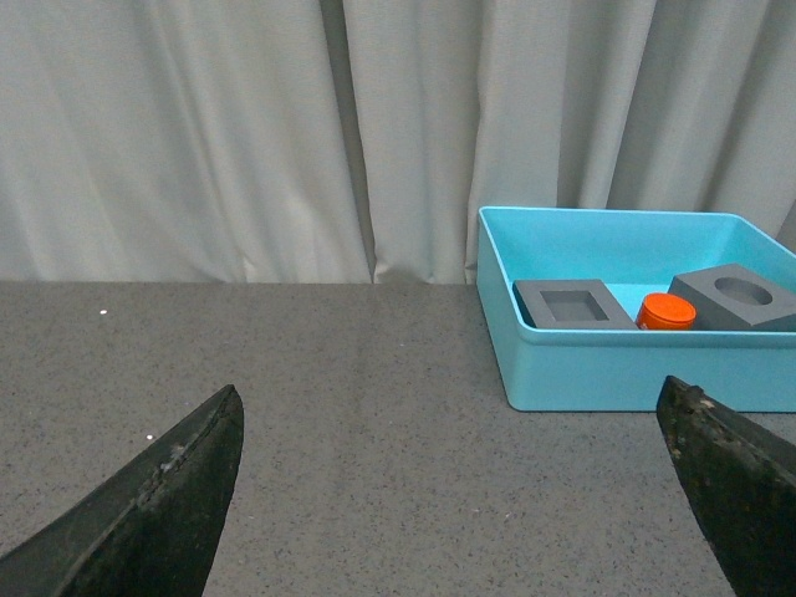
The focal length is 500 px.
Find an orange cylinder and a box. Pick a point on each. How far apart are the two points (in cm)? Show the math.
Orange cylinder: at (664, 311), depth ~ 47.4 cm
Box: at (554, 370), depth ~ 42.0 cm
Gap across the image ~ 13.4 cm
Depth gap = 47.4 - 42.0 = 5.4 cm
Total distance = sqrt(gap across the image**2 + depth gap**2) = sqrt(13.4**2 + 5.4**2) = 14.4 cm
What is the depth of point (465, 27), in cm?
49.2
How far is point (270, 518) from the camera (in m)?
0.364
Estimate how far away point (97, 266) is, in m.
0.614
